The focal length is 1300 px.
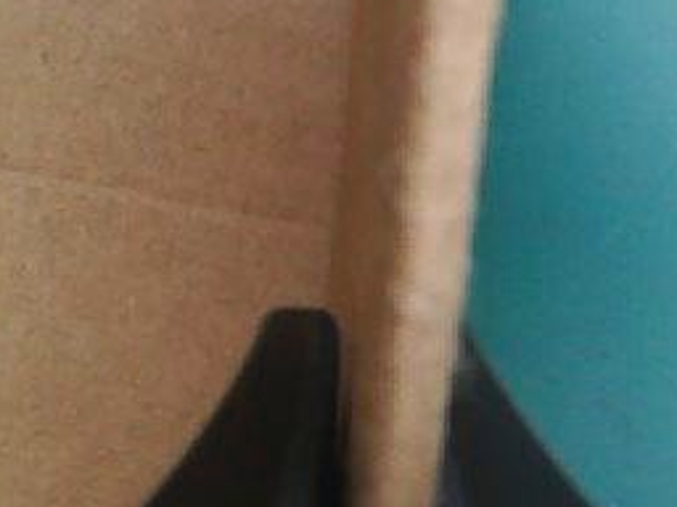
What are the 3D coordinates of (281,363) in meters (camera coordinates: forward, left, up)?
(0.109, 0.005, -0.009)

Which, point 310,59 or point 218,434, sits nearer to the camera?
point 218,434

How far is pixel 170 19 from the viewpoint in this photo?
0.567ft

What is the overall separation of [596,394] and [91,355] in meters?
0.081

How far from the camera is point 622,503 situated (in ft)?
0.711

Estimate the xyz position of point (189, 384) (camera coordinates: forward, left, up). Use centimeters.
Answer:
(18.6, 2.1, -1.8)

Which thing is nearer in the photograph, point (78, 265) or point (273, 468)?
point (273, 468)

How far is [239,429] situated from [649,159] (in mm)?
125

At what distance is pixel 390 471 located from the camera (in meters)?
0.093

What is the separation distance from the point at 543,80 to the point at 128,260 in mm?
73

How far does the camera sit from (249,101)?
0.572 ft

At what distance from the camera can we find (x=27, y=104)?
178 millimetres

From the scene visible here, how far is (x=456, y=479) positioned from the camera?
9.3 centimetres

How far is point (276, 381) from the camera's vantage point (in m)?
0.105

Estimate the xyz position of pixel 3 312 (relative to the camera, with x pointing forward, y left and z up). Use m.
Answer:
(0.187, 0.047, -0.008)

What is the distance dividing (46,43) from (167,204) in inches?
1.08

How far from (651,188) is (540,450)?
4.65 inches

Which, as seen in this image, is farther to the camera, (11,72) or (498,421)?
(11,72)

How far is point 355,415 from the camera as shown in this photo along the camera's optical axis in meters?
0.100

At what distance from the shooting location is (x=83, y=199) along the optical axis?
0.594 feet

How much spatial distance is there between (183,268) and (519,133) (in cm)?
6.2
